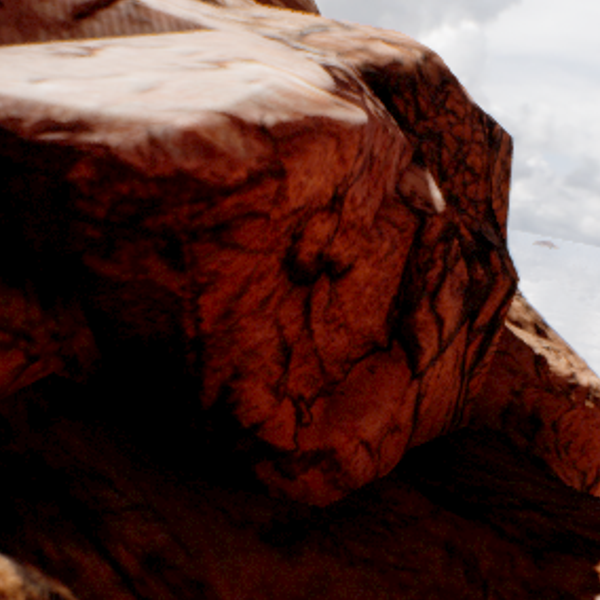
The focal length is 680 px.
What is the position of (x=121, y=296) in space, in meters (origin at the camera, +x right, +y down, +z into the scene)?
(-2.09, -0.01, 8.13)

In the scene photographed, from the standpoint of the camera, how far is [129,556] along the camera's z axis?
6.87 meters

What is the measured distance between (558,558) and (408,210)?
611 cm

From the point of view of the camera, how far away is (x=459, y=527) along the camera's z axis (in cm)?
1030

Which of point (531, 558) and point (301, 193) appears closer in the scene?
point (301, 193)

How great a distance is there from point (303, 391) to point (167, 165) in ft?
12.8

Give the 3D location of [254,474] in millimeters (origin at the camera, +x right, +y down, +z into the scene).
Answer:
(-613, 2440, 9277)

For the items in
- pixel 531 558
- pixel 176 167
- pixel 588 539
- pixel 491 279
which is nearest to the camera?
pixel 176 167

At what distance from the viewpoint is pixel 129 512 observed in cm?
762

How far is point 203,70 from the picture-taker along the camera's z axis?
9.18 m

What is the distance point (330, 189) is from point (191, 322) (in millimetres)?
2470

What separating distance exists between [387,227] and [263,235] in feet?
11.3

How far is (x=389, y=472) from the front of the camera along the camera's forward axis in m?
11.5

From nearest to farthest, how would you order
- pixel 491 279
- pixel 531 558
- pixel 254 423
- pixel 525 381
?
pixel 254 423
pixel 531 558
pixel 491 279
pixel 525 381

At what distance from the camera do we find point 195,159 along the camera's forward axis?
7.42 m

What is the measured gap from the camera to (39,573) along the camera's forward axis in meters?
5.87

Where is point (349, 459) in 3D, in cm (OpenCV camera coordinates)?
(78, 245, 1014)

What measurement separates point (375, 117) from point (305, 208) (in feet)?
8.58

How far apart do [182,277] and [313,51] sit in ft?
23.3

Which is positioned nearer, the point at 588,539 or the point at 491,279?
the point at 588,539

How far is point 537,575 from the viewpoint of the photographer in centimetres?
957

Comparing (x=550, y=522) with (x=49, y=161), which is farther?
(x=550, y=522)

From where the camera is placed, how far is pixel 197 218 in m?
7.54
